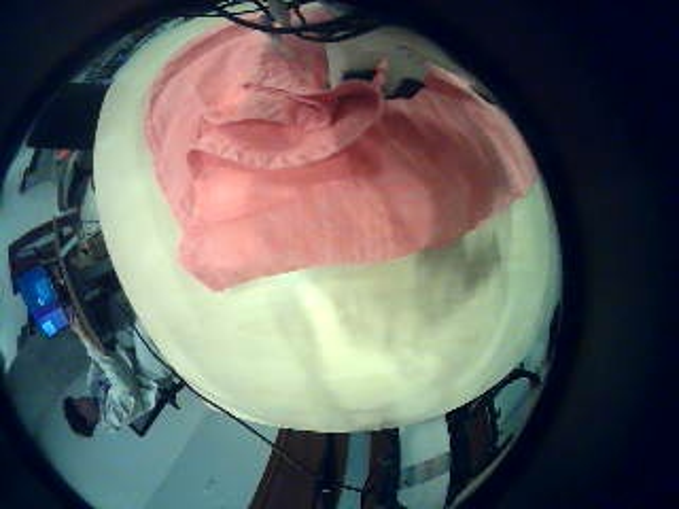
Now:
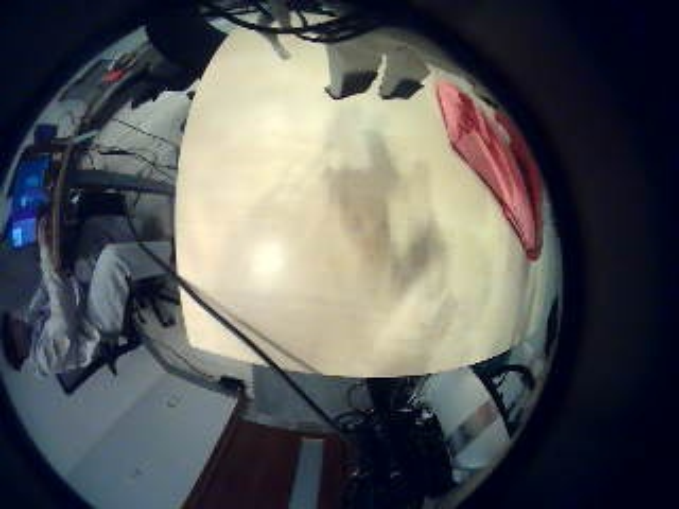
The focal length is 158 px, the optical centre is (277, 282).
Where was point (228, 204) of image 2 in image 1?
[185, 363]
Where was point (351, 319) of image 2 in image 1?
[278, 413]
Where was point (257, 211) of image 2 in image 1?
[199, 370]
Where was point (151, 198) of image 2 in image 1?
hidden
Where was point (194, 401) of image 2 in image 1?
hidden
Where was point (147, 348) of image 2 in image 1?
hidden
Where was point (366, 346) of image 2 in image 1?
[299, 422]
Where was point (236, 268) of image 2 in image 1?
[208, 388]
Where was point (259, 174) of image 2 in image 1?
[187, 354]
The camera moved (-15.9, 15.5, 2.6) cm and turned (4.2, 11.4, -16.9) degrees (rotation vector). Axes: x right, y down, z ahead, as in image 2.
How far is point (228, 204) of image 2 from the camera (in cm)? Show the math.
Match in image 1: (185, 363)
Lens distortion: too large to triangulate
Estimated depth ≈ 13.2 cm
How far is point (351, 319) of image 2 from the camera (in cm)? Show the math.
Match in image 1: (278, 413)
Lens distortion: too large to triangulate
Estimated depth ≈ 13.9 cm
